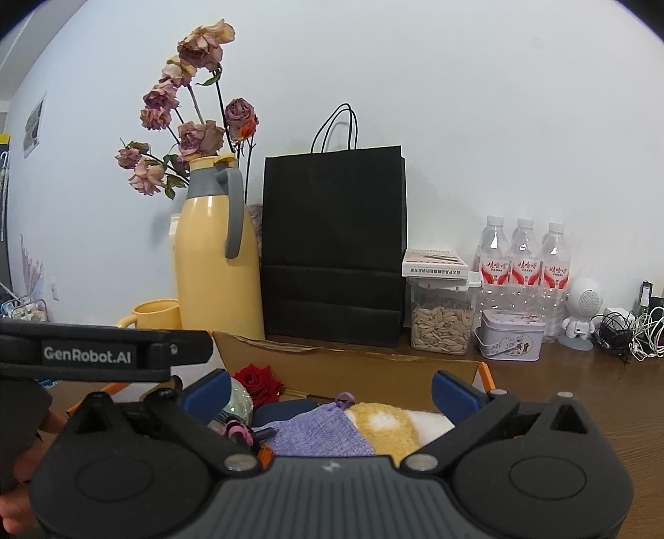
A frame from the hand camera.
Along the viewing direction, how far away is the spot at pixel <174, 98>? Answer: 0.398 meters
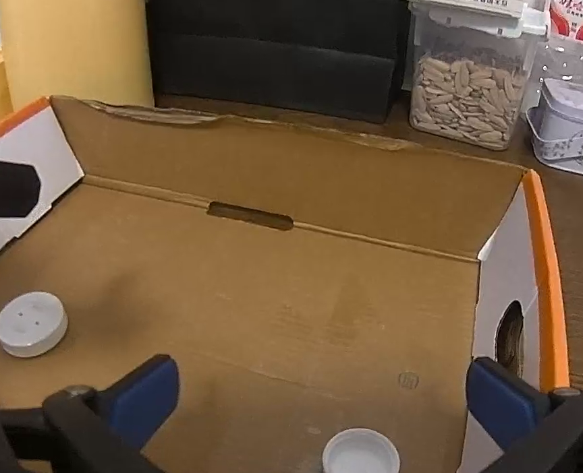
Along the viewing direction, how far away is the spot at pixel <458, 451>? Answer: 0.195 meters
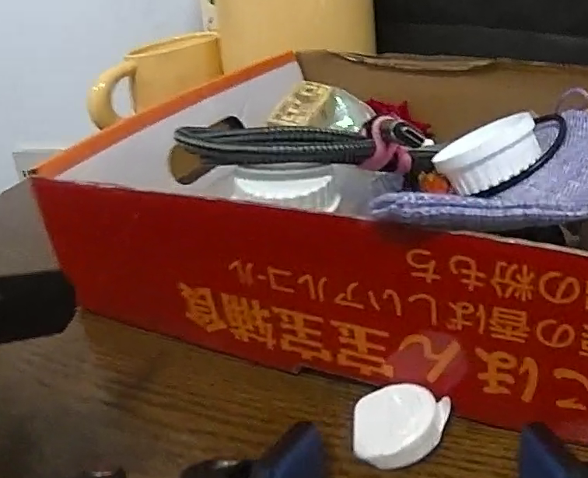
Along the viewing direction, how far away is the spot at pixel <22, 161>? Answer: 1.253 meters
